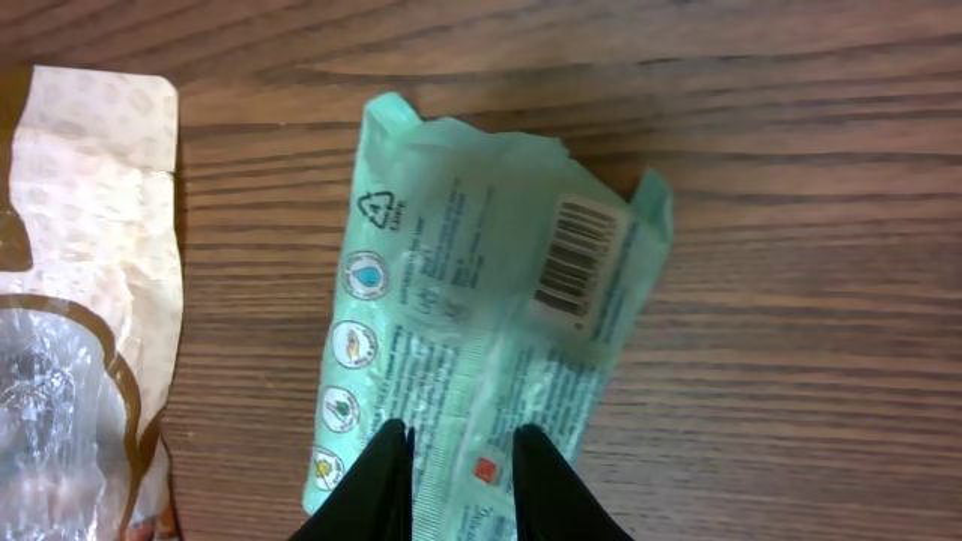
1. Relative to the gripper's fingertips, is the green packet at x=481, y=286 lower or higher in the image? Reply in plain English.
The green packet at x=481, y=286 is higher in the image.
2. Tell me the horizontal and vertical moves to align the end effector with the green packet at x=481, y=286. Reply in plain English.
Approximately 0.1 cm right and 2.6 cm up.
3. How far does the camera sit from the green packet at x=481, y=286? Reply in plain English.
About 10.1 cm from the camera.
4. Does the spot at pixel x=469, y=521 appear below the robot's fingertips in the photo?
Yes.
